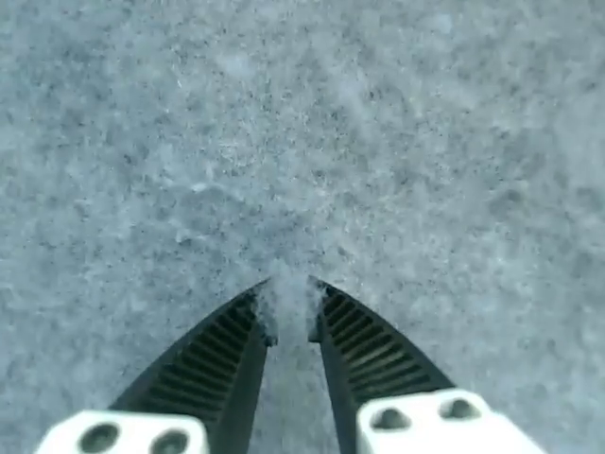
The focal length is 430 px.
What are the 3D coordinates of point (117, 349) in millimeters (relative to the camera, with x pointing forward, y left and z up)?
(138, 59, -40)

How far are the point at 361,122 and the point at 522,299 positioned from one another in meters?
0.073

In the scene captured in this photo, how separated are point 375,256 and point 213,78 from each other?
0.257ft

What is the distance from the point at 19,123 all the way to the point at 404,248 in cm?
13.5

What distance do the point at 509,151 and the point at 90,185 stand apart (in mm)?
134

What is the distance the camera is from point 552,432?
0.127m

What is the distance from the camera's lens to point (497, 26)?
13.3 centimetres

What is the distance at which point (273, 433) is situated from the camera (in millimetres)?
133

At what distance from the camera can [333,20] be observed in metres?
0.138

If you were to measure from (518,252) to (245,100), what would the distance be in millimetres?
97

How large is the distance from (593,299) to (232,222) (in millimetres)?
112

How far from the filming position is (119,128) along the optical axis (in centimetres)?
14.2

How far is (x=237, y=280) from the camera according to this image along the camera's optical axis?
136 millimetres

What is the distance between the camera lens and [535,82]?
0.132 meters

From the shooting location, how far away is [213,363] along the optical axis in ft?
0.318

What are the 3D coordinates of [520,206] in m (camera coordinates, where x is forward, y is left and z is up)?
(0.131, -0.066, 0.006)

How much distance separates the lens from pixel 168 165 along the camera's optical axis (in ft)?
0.458

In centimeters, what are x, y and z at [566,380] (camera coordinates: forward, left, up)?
(12.7, -7.9, -4.6)
